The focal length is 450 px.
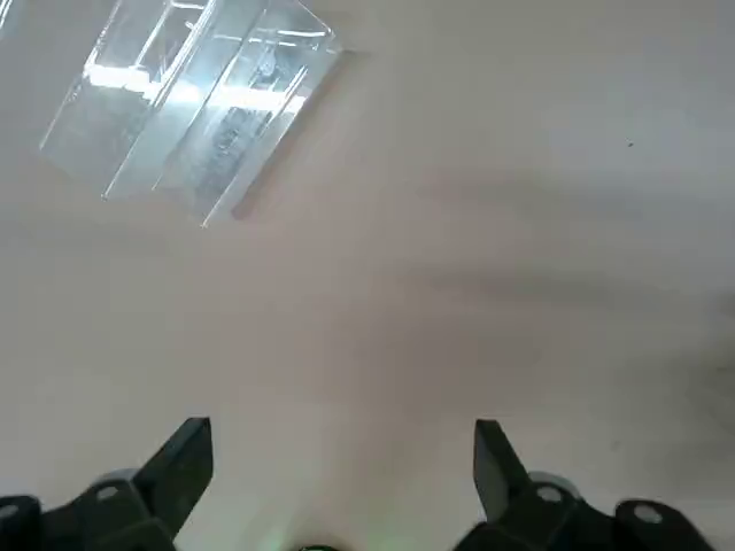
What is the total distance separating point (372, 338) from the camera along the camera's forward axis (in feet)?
1.873

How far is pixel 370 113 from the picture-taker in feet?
1.602

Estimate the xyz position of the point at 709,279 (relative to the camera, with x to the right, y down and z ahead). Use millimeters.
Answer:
(404, -3, 524)

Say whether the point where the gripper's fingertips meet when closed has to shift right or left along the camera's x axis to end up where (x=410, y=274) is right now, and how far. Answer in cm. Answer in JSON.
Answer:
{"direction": "right", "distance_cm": 5.8}

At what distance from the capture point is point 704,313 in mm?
537

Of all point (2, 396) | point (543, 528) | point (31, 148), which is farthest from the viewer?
point (2, 396)

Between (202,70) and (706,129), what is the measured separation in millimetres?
546

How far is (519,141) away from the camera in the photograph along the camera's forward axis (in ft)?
1.605

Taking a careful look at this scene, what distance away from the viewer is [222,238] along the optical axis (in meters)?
0.541

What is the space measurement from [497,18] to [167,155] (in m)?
0.387

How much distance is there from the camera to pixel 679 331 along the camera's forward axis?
0.546m

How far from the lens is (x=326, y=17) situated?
46.2cm

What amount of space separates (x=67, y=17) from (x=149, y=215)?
0.219 m

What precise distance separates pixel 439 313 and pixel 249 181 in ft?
0.910

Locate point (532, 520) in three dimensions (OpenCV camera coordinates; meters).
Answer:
(0.032, 0.047, 0.088)

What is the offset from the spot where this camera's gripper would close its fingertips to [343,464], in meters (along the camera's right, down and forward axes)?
(-0.028, 0.210, 0.477)

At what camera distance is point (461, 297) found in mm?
548

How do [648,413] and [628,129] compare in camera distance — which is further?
[648,413]

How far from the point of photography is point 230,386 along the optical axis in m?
0.604

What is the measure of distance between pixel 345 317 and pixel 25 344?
0.440 metres

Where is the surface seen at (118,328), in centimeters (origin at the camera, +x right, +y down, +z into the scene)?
(-33.2, 6.2, 58.6)

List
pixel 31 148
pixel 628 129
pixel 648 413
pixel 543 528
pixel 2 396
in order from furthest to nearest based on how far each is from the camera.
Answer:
1. pixel 2 396
2. pixel 648 413
3. pixel 31 148
4. pixel 628 129
5. pixel 543 528

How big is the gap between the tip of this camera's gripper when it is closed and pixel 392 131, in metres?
0.402

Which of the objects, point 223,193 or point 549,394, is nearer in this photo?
point 223,193

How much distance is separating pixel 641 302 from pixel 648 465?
24.4 centimetres

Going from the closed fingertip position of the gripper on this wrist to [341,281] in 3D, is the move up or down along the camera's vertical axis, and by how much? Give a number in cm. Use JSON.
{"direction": "up", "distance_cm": 5.1}

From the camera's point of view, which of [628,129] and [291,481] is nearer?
[628,129]
